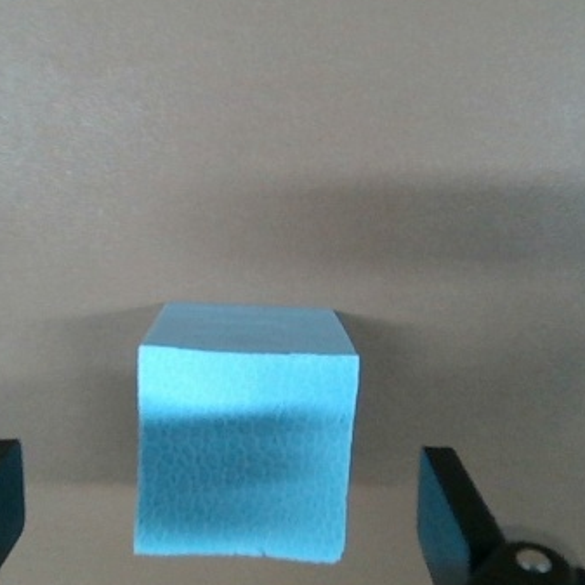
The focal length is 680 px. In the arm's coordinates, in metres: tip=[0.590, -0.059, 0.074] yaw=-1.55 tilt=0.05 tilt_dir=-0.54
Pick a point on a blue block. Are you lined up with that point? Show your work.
Blue block: pixel (243, 431)
Spot straight below the gripper: (223, 471)
Gap right in the image ≈ 0.005 m
Gap up in the image ≈ 0.011 m
Image right, in the arm's axes = (cos(yaw), sin(yaw)) = (cos(-1.55), sin(-1.55)) = (0.021, -1.000)
Image up, in the arm's axes = (-sin(yaw), cos(yaw)) = (1.000, 0.021)
Move = gap right · image right + gap up · image up = 0.005 · (0.021, -1.000) + 0.011 · (1.000, 0.021) = (0.011, -0.005) m
Goal = tip + move = (0.590, -0.059) + (0.011, -0.005) = (0.601, -0.064) m
Distance to move = √(0.011² + (-0.005)²) = 0.012 m
Lined up (within 0.02 m)? 0.012 < 0.02, so yes
